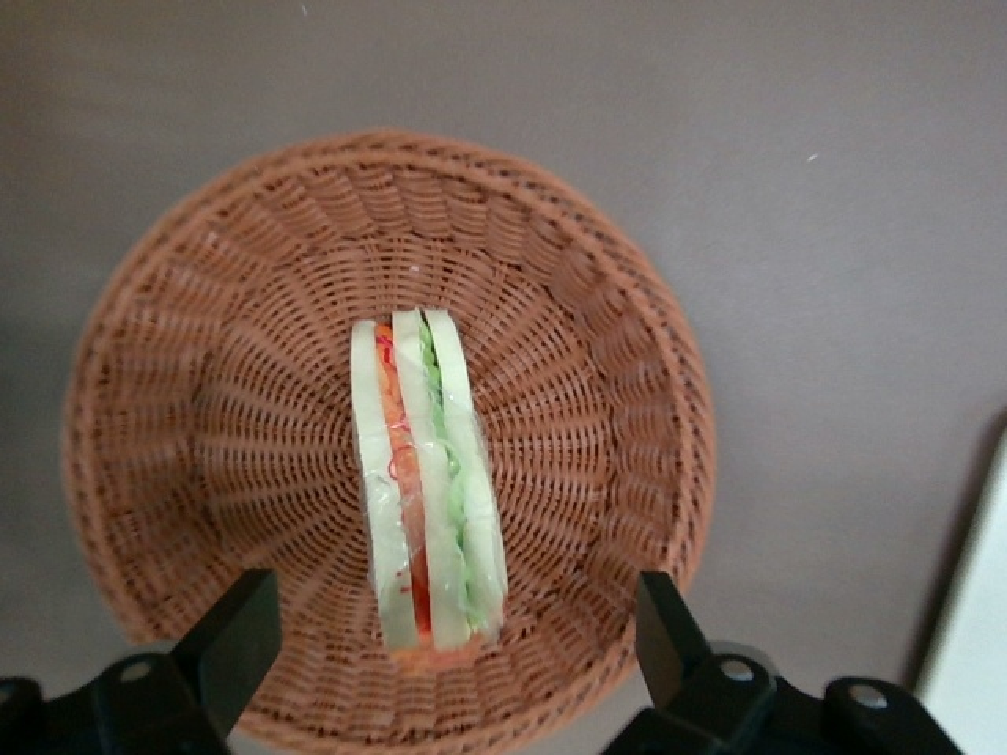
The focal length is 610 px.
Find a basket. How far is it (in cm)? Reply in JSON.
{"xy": [211, 464], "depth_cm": 31.8}
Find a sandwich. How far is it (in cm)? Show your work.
Pixel: (438, 570)
Edges: (408, 312), (448, 654)
Size in the image = √((448 − 408)² + (654 − 312)²) = 344 px
True size ≈ 13.0 cm
Depth = focal length × true size ÷ size in the image = 610 × 13.0 ÷ 344 = 23.1 cm
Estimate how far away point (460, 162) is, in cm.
25.5
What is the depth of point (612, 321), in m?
0.282
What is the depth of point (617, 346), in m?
0.287
